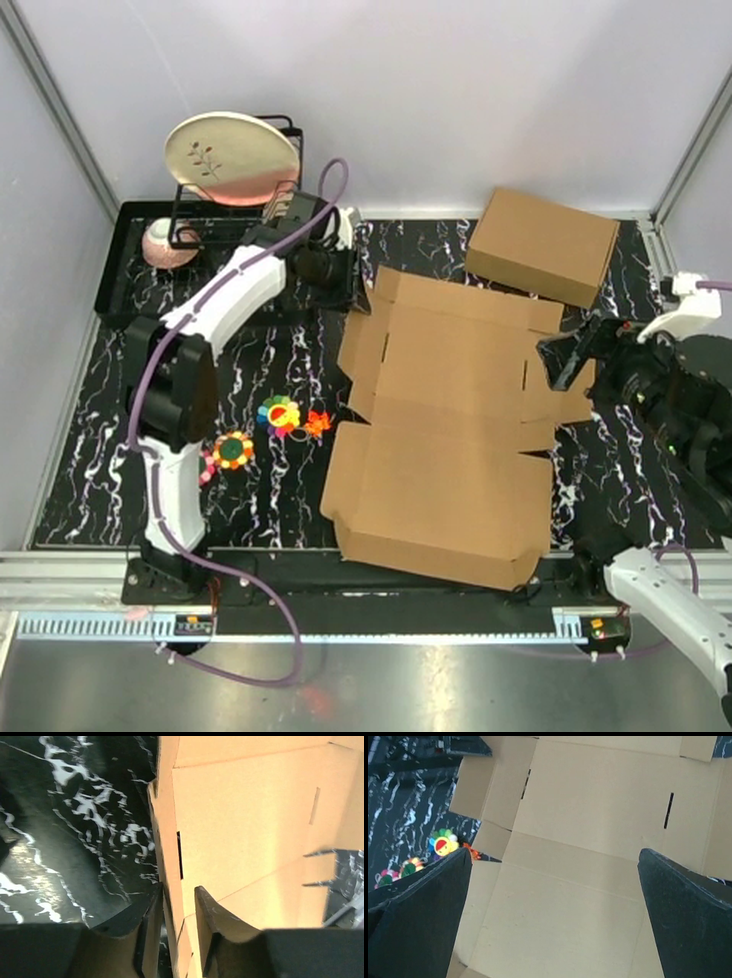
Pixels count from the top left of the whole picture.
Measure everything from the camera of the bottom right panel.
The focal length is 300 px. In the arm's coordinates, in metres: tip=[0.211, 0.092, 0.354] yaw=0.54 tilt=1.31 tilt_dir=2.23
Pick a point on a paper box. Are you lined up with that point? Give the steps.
Paper box: at (615, 805)
Going straight down, the gripper lands at: (646, 914)
Gap right in the picture ≈ -0.029 m
Gap up in the picture ≈ 0.176 m
Picture right, in the arm's axes = (cos(yaw), sin(yaw)) = (cos(0.54), sin(0.54)) = (0.858, 0.514)
Picture up, in the arm's axes = (-sin(yaw), cos(yaw)) = (-0.514, 0.858)
Move = gap right * picture right + gap up * picture up = -0.029 * (0.858, 0.514) + 0.176 * (-0.514, 0.858) = (-0.115, 0.136) m
Goal = tip + move = (0.211, 0.092) + (-0.115, 0.136) = (0.096, 0.228) m
Distance to move = sqrt((-0.115)^2 + 0.136^2) = 0.178 m
Lined up (within 0.02 m)? 0.178 >= 0.02, so no
